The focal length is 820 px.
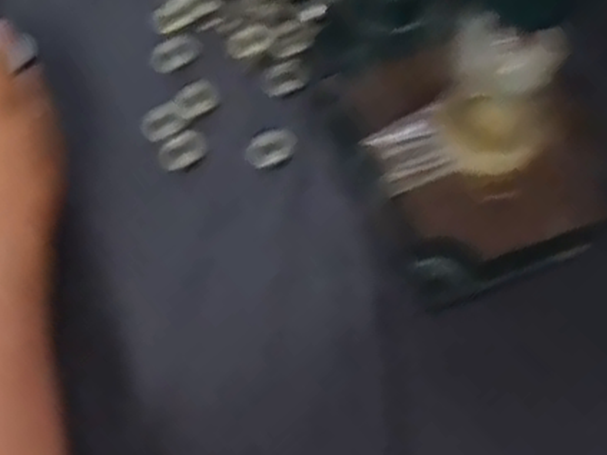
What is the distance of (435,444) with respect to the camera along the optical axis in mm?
371

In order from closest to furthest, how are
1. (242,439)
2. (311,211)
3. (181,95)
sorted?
(242,439) < (311,211) < (181,95)

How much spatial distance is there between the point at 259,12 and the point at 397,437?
254 millimetres

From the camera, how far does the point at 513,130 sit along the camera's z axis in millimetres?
400

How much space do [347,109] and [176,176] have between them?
0.315 ft

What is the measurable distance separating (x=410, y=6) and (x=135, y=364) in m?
0.238

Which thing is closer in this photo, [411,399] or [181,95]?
[411,399]

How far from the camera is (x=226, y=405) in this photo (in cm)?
36.7

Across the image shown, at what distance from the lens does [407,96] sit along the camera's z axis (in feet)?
1.382

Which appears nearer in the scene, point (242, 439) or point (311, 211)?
point (242, 439)

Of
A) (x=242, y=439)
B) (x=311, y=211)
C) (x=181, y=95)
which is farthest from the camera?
(x=181, y=95)

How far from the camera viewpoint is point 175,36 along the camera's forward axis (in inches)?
18.80

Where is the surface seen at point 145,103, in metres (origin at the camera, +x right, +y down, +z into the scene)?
(-0.088, -0.069, 0.457)

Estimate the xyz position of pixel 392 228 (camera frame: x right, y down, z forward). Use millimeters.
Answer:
(44, 1, 408)

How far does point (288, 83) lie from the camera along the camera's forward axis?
460 mm

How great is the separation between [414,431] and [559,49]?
17.5 centimetres

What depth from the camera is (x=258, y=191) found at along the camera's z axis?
16.74 inches

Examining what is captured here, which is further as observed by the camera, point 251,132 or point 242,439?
point 251,132

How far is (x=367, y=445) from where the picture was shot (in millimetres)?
362

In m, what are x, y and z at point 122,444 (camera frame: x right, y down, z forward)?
(-0.081, 0.097, 0.356)

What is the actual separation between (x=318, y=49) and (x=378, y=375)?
0.191 metres

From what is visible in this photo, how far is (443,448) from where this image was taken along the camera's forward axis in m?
0.371

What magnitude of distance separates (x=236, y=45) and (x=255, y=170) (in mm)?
83
